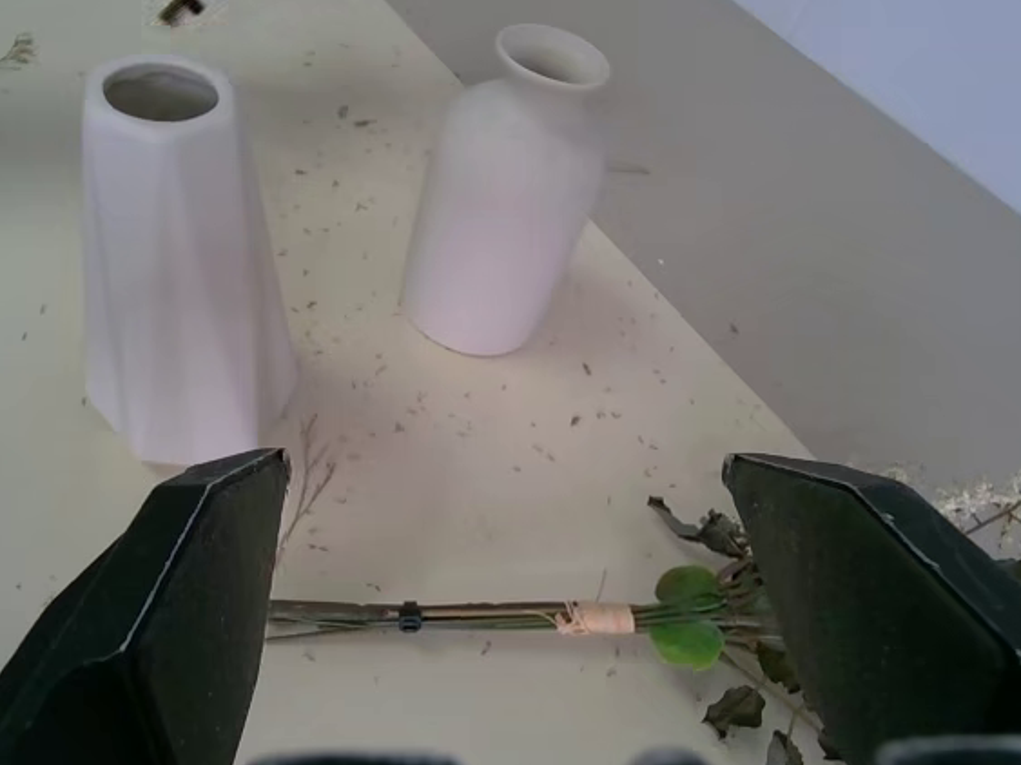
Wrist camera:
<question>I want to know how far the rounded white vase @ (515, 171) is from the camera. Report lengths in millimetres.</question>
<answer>278mm</answer>
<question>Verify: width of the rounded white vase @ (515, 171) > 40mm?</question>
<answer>yes</answer>
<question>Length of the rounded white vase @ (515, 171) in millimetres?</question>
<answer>146mm</answer>
